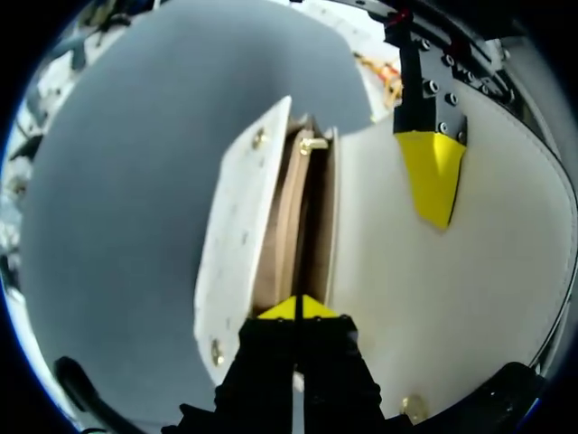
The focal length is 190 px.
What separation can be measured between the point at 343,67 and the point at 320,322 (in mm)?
639

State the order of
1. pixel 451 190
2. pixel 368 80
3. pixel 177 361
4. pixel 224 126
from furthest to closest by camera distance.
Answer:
pixel 368 80, pixel 224 126, pixel 177 361, pixel 451 190

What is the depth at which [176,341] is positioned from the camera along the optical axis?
0.500 feet

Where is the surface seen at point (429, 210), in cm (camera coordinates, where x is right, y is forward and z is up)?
(5.9, 7.3, 0.7)

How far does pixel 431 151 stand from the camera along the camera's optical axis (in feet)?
0.187

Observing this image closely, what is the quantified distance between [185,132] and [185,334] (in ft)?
0.789

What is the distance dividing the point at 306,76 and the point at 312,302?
1.406ft

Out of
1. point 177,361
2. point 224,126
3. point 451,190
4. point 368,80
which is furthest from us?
point 368,80

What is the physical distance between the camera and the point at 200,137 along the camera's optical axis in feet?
0.661

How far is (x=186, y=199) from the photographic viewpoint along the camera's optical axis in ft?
0.616

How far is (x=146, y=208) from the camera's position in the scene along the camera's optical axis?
0.528 ft

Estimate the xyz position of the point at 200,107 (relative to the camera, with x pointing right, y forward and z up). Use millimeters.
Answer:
(-136, 203, 162)

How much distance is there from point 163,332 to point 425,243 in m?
0.244

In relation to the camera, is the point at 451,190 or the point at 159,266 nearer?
the point at 451,190

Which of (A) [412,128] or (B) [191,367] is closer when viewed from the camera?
(A) [412,128]

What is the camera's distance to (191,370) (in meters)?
0.153

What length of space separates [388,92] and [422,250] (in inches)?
133.25

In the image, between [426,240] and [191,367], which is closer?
[426,240]

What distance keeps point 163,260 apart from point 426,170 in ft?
0.750

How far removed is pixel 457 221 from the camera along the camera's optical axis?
6.3 centimetres

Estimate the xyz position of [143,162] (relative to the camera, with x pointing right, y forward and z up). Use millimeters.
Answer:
(-180, 160, 73)

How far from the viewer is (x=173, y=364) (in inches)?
5.63

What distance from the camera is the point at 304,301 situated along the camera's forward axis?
0.100 metres
